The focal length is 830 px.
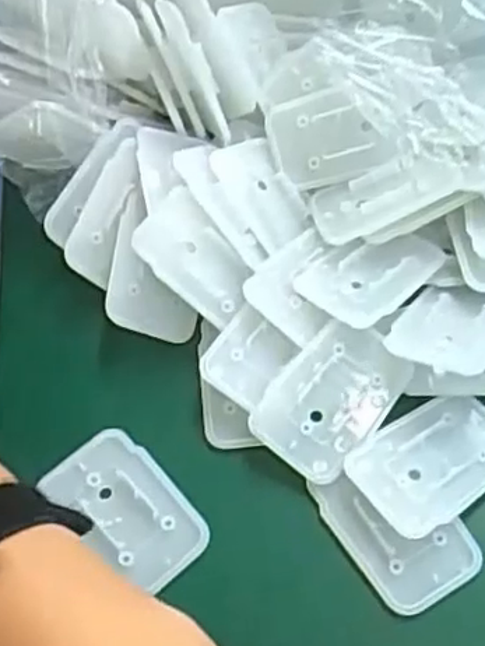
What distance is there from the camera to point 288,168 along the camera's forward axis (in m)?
0.394

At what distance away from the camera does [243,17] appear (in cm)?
40.6

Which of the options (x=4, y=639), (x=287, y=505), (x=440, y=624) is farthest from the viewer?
(x=287, y=505)

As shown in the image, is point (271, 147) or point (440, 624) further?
point (271, 147)

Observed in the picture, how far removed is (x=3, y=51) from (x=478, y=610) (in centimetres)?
33.4

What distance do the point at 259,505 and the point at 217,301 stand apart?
3.57 inches

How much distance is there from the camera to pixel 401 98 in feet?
1.241

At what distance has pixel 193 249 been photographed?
36.6 cm

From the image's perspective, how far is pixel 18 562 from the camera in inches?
9.87

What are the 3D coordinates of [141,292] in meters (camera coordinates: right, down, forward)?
(-0.044, -0.013, 0.365)

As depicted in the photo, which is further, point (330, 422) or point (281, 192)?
point (281, 192)

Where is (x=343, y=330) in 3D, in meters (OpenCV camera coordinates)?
(0.043, 0.003, 0.348)

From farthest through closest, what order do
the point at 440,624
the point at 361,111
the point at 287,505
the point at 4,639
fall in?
the point at 361,111 > the point at 287,505 > the point at 440,624 > the point at 4,639

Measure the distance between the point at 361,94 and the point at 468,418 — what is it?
15.5 cm

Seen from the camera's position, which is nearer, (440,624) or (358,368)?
(440,624)

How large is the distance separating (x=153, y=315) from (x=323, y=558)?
12.8cm

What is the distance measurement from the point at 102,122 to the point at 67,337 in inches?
4.00

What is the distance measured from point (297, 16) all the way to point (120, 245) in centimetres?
14.6

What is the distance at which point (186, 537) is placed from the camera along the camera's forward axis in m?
0.328

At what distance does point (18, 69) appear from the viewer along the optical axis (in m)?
0.413

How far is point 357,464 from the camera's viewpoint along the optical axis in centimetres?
32.6

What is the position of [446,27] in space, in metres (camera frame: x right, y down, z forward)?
(0.091, -0.132, 0.366)

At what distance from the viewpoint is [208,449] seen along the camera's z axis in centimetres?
34.8
